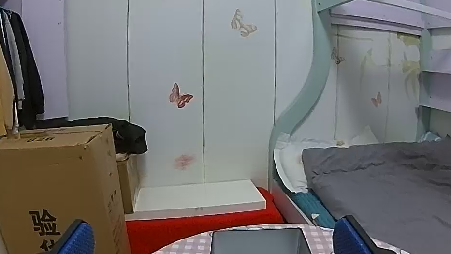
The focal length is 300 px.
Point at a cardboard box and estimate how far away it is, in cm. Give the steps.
Location: (127, 161)
Opposite edges: (126, 154), (132, 212)
Size in the image = √((132 − 126)² + (212 − 154)²) = 58 px
Physical size ≈ 26.9 cm
Depth = focal length × physical size ÷ size in the image = 300 × 26.9 ÷ 58 = 139.1 cm
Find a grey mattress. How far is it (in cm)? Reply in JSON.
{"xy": [414, 196], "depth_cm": 103.3}
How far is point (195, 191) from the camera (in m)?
1.580
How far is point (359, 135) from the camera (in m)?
1.716
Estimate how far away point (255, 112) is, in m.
1.636
